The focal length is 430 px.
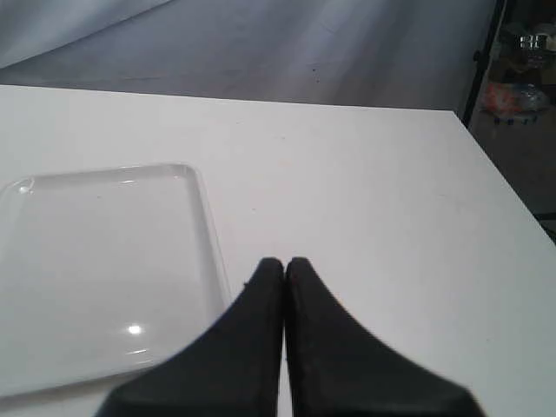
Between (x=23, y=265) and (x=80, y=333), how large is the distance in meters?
0.094

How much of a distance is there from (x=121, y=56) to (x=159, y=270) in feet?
3.159

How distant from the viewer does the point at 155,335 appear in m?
0.315

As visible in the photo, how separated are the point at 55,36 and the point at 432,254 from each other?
112.0cm

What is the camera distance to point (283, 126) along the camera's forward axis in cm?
62.0

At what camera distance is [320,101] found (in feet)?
4.103

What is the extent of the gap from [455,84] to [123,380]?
1219 millimetres

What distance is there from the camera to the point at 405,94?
1249 millimetres

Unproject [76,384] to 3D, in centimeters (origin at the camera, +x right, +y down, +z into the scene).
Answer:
(-13.1, 12.5, 28.2)

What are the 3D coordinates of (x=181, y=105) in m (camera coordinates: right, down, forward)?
(-0.147, -0.131, 0.653)

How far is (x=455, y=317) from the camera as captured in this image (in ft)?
1.152

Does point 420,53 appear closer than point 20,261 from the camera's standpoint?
No

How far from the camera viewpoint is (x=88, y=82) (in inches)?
46.94

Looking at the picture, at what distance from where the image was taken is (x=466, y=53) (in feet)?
3.930

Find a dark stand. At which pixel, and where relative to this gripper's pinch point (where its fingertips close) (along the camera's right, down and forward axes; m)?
(487, 52), offset (0.578, -0.418, 1.074)

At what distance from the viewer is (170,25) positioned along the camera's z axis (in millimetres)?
1134

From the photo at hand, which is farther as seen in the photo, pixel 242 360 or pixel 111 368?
pixel 111 368
